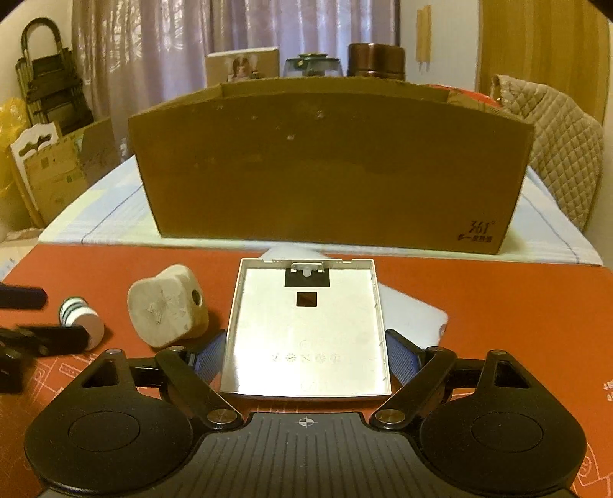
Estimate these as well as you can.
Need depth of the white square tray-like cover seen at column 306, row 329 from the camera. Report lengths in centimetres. Around 14.0 centimetres
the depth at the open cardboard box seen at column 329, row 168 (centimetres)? Around 20.0 centimetres
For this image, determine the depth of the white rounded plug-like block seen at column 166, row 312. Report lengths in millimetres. Around 154 millimetres
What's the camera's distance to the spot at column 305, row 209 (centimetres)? Around 22.6 centimetres
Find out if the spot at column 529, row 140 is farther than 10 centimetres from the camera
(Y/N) Y
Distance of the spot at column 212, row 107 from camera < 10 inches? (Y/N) Y
